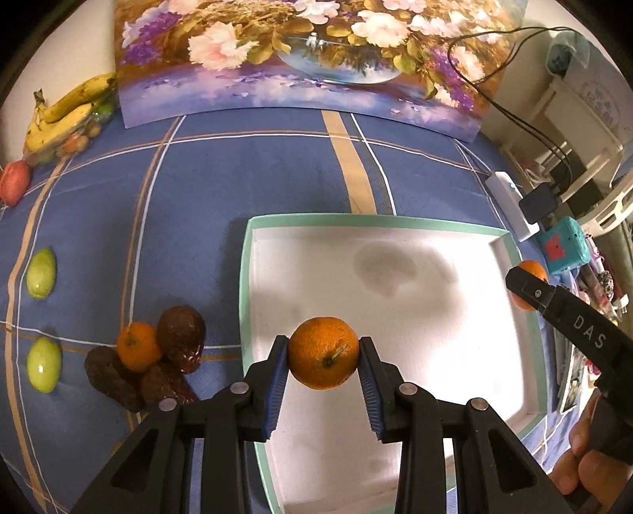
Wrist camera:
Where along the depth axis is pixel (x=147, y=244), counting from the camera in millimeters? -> Around 167 mm.
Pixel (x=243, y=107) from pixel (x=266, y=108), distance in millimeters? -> Around 32 mm.
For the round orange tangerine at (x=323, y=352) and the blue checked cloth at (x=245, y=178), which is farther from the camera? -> The blue checked cloth.
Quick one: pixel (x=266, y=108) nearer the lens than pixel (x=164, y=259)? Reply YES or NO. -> NO.
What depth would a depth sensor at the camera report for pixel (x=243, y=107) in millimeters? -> Around 254 mm.
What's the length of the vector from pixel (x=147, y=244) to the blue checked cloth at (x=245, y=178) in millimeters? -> Around 108 mm.
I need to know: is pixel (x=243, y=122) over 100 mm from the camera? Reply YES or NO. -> YES.
